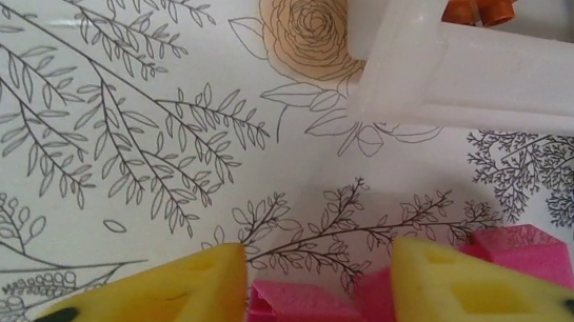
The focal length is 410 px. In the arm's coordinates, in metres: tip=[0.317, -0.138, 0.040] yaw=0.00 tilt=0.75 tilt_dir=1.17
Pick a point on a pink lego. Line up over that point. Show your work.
Pink lego: pixel (308, 321)
Where the gripper would land: (287, 250)
Error right in the picture ≈ -0.004 m
Error up in the picture ≈ -0.011 m
Picture right, in the arm's axes = (cos(yaw), sin(yaw)) = (cos(0.00), sin(0.00)) = (1.000, 0.000)
Picture up, in the arm's axes = (-sin(yaw), cos(yaw)) = (0.000, 1.000)
Move = error right * picture right + error up * picture up = -0.004 * (1.000, 0.000) + (-0.011) * (0.000, 1.000) = (-0.004, -0.011) m
Goal = tip + move = (0.317, -0.138) + (-0.004, -0.011) = (0.313, -0.149) m
Length of the move = sqrt((-0.004)^2 + (-0.011)^2) = 0.012 m
Already lined up (within 0.02 m)? 0.012 < 0.02, so yes
